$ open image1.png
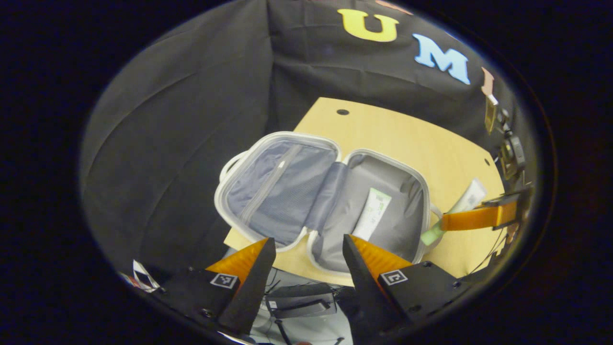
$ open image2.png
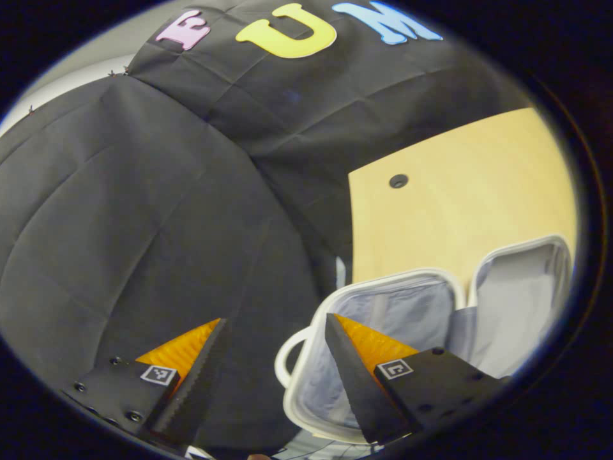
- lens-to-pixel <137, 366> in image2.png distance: 48 mm
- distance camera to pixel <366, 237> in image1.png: 310 mm
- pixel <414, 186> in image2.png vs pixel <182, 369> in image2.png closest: Pixel <182, 369> in image2.png
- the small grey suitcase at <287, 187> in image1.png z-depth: 371 mm
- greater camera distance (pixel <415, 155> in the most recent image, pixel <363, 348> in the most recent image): Pixel <415, 155> in the most recent image
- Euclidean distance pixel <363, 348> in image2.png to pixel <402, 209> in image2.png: 471 mm
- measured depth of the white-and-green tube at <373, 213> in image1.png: 343 mm
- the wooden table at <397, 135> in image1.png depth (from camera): 561 mm
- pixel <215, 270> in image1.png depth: 72 mm
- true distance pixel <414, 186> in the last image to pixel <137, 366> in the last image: 633 mm
